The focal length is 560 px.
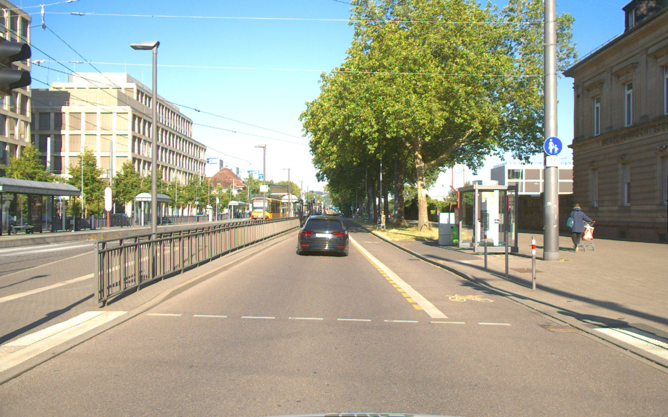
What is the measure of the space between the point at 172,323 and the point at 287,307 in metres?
2.00

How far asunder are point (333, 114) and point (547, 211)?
16.3m

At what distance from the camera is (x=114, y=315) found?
25.7 ft

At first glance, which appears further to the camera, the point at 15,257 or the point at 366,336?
the point at 15,257

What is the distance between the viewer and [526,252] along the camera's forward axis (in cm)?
2029

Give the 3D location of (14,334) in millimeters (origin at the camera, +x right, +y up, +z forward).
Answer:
(-3813, -1451, 6585)

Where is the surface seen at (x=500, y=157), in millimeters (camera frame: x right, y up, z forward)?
(13063, 3637, 45513)

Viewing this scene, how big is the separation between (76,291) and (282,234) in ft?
80.6

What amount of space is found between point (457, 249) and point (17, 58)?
1881 cm

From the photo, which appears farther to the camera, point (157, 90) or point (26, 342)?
point (157, 90)

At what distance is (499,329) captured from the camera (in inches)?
295

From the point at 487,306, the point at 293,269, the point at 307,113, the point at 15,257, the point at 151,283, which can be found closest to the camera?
the point at 487,306

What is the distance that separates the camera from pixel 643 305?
9658 millimetres

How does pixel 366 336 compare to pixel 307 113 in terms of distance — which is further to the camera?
pixel 307 113

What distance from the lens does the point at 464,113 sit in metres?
34.8

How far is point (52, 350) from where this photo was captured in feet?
19.2

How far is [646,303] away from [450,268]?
22.6 ft

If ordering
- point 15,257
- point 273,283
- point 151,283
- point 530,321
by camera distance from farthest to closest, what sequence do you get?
1. point 15,257
2. point 273,283
3. point 151,283
4. point 530,321

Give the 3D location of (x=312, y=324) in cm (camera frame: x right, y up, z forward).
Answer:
(-37, -156, 771)

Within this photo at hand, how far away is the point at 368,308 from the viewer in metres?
9.10

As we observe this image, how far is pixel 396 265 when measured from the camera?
16822mm

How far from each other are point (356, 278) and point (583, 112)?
84.6 feet

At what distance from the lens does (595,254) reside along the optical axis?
741 inches
